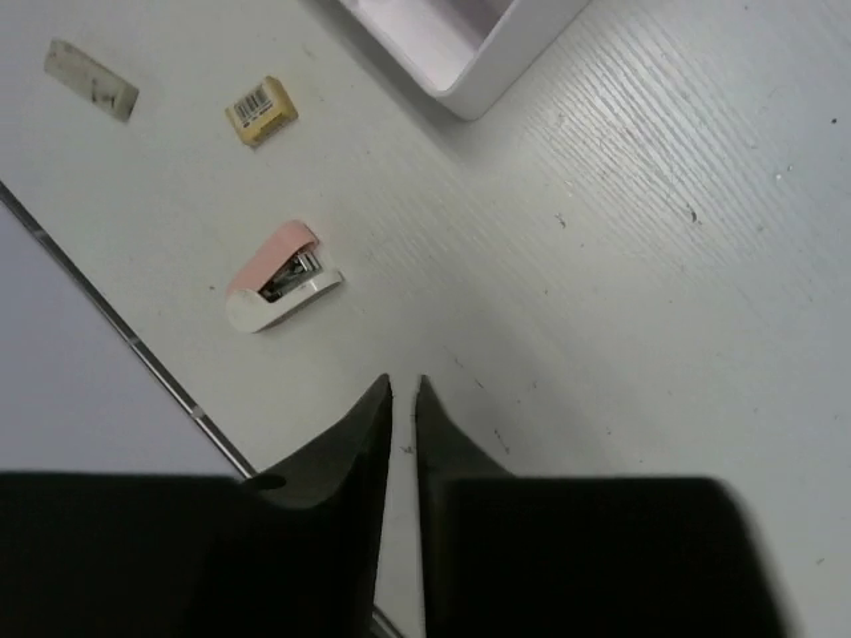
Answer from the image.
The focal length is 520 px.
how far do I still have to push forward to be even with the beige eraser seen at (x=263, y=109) 18.2 cm
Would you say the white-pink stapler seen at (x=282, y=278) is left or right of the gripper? left
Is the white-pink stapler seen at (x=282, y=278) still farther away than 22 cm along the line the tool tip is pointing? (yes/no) no
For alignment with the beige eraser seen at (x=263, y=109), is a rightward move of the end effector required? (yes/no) no
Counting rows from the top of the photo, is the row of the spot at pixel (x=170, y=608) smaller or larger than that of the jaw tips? larger
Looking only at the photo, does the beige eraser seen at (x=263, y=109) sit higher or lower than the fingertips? higher
